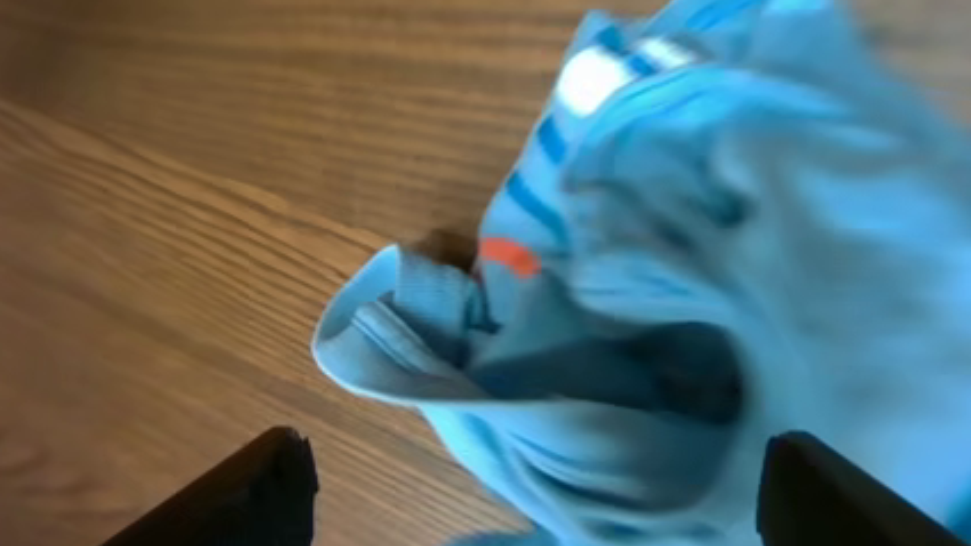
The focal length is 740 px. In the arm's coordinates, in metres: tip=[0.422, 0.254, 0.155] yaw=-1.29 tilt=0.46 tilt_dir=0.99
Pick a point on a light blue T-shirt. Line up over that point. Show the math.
Light blue T-shirt: at (777, 266)
Where the gripper would land: (653, 306)
Error right in the image ≈ 0.030 m
Error up in the image ≈ 0.010 m
Image right, in the arm's axes = (cos(yaw), sin(yaw)) = (cos(-1.29), sin(-1.29)) = (0.277, -0.961)
Image up, in the arm's axes = (-sin(yaw), cos(yaw)) = (0.961, 0.277)
Move = error right × image right + error up × image up = 0.030 × (0.277, -0.961) + 0.010 × (0.961, 0.277) = (0.018, -0.026) m
Goal = tip + move = (0.422, 0.254) + (0.018, -0.026) = (0.440, 0.228) m
Distance to move = √(0.018² + (-0.026)²) = 0.032 m
Lined up already (within 0.02 m)? 0.032 ≥ 0.02, so no
